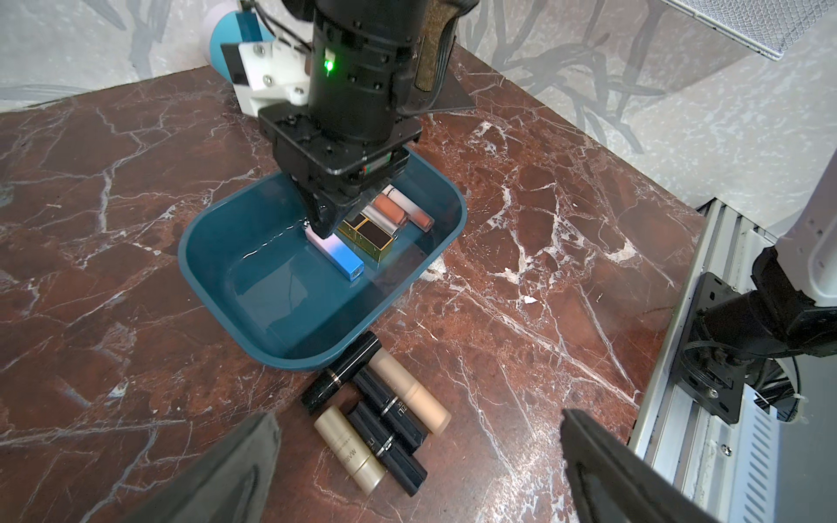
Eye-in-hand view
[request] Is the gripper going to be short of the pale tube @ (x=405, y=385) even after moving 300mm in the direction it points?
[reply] no
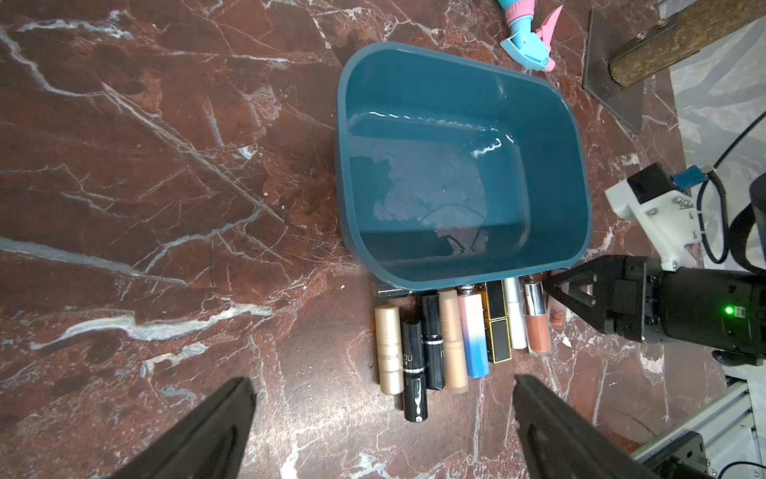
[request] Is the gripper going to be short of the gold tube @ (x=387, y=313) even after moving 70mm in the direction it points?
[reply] yes
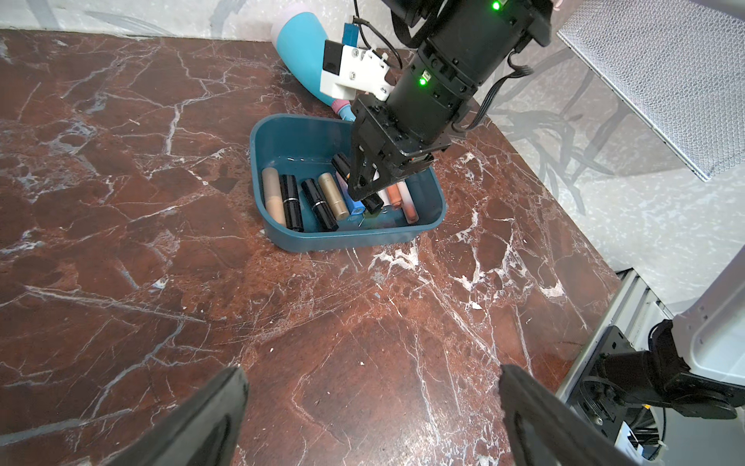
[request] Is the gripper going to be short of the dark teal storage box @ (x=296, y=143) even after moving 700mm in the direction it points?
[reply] no
